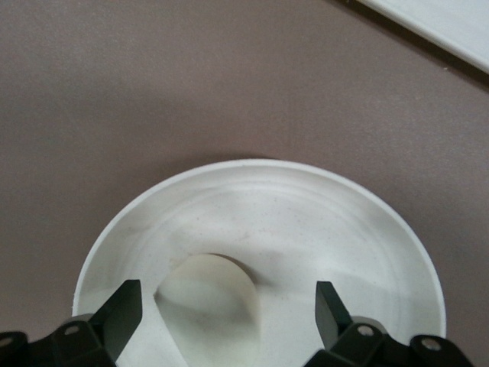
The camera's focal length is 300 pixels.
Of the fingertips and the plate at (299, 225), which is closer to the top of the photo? the plate at (299, 225)
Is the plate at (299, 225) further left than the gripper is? no
